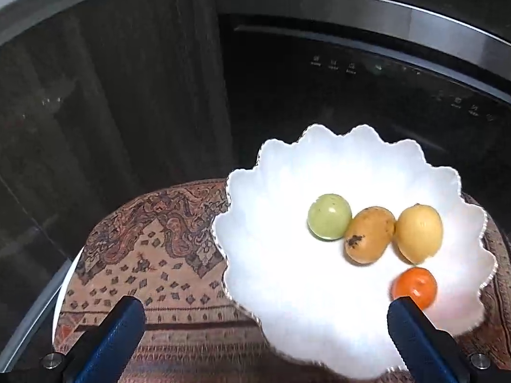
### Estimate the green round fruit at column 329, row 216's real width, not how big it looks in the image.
approximately 4.4 cm

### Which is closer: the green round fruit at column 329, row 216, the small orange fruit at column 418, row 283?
the small orange fruit

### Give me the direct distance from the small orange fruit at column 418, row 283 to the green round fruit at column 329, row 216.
approximately 11.3 cm

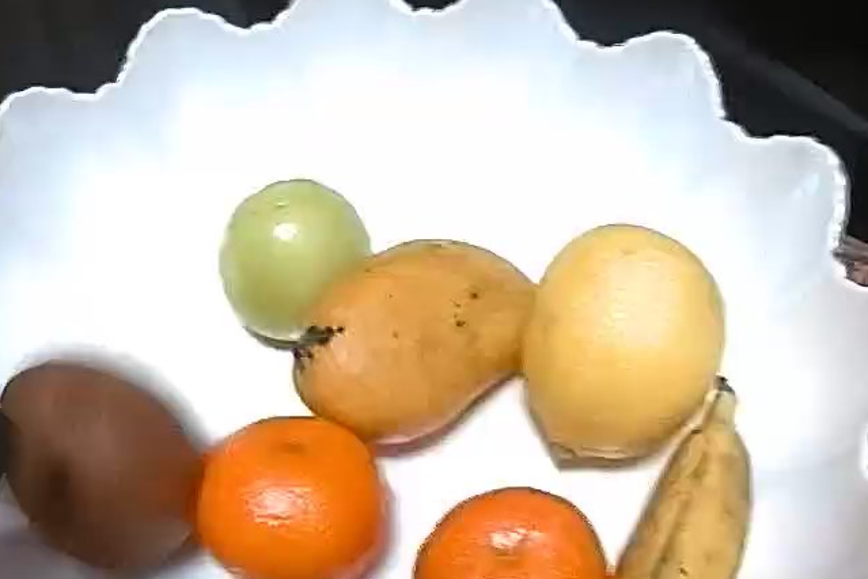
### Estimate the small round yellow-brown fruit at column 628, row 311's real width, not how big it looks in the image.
approximately 5.3 cm

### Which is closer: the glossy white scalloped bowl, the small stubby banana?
the small stubby banana

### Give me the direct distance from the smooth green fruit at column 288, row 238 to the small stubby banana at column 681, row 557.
approximately 13.9 cm

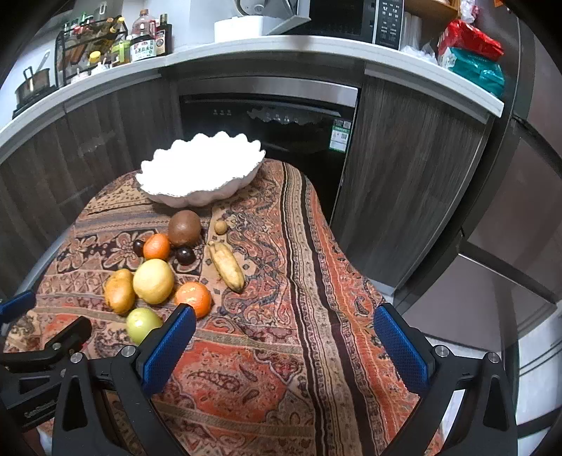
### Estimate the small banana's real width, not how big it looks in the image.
approximately 2.9 cm

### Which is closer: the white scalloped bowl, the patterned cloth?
the patterned cloth

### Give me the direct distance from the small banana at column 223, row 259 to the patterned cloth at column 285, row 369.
approximately 16.4 cm

